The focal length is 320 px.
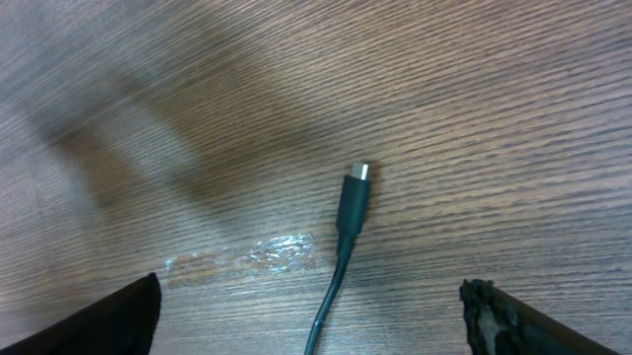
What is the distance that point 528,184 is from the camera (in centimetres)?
11.6

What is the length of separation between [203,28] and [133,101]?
61mm

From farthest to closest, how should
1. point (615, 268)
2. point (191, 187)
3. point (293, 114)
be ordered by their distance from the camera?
point (191, 187), point (293, 114), point (615, 268)

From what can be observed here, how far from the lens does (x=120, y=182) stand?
0.623 ft

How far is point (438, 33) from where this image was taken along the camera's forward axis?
126 millimetres

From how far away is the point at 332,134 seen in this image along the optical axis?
142mm

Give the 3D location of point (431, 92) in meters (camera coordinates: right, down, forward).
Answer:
(0.047, -0.034, 0.127)

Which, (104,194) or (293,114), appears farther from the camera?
(104,194)

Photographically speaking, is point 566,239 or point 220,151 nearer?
point 566,239

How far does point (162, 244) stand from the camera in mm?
179

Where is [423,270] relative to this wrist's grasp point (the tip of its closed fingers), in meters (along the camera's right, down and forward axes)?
(0.045, 0.003, 0.035)

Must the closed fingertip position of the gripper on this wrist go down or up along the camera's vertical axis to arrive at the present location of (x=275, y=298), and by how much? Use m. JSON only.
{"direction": "down", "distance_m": 0.024}

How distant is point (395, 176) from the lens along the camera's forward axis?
0.436 ft

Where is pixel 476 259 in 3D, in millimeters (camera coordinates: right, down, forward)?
(63, 32, 122)

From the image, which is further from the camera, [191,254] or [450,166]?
[191,254]

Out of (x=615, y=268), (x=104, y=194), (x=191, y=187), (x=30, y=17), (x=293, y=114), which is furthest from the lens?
(x=30, y=17)

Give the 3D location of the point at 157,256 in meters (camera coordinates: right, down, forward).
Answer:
(-0.088, 0.046, 0.180)

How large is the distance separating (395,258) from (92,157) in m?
0.19

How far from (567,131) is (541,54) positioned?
29 mm

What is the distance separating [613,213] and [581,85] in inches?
1.78

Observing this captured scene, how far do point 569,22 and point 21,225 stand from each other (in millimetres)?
332

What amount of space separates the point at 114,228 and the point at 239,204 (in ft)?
0.30

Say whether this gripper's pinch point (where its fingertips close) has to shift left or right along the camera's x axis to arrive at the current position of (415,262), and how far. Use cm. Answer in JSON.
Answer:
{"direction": "right", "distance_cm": 4.2}

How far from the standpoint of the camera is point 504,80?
4.65 inches

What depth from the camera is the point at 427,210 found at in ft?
0.42

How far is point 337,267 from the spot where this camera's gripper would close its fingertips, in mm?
46

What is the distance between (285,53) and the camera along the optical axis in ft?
0.49
